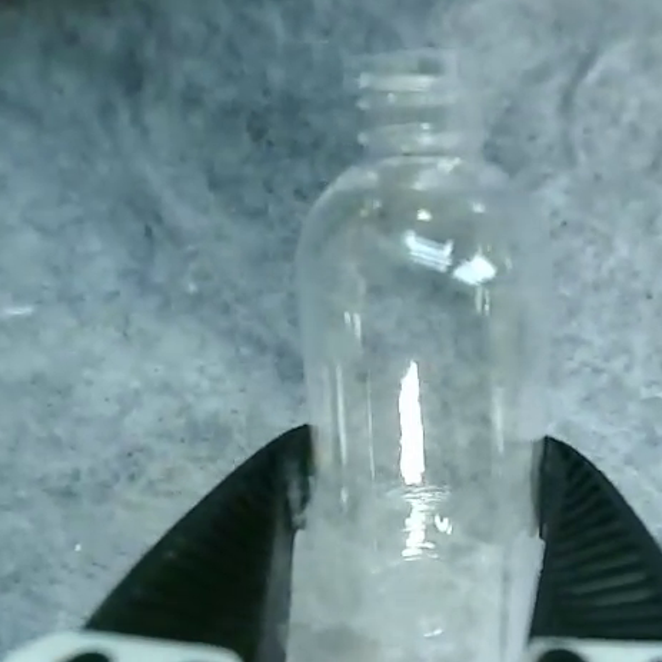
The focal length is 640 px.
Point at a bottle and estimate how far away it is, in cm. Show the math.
Location: (421, 518)
Edges: (305, 361), (518, 365)
Apparent size = sqrt((518 - 305)^2 + (365 - 361)^2) = 213 px
Actual size ≈ 4.1 cm
Distance from the camera = focal length * actual size / apparent size = 640 * 4.1 / 213 = 12.3 cm
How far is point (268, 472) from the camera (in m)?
0.112
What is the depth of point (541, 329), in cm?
12.1
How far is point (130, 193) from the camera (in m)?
0.119
